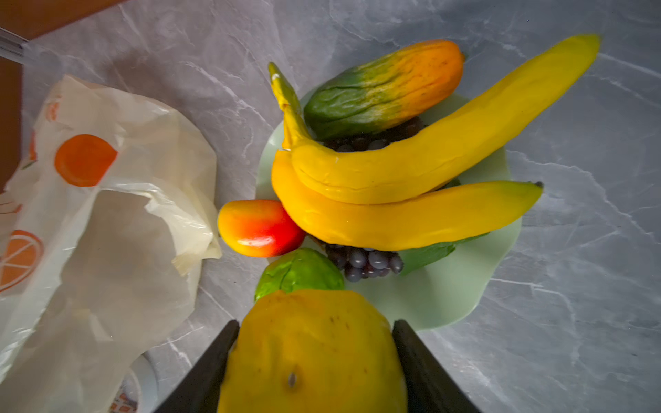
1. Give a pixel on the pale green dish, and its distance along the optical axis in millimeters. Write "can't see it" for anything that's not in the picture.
(x=447, y=293), 197 mm
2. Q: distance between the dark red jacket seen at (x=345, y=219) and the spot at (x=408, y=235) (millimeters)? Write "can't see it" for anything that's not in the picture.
can't see it
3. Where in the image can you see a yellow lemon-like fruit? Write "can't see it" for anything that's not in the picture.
(x=311, y=357)
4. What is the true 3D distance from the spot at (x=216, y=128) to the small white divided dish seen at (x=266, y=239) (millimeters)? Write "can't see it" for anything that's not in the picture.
can't see it
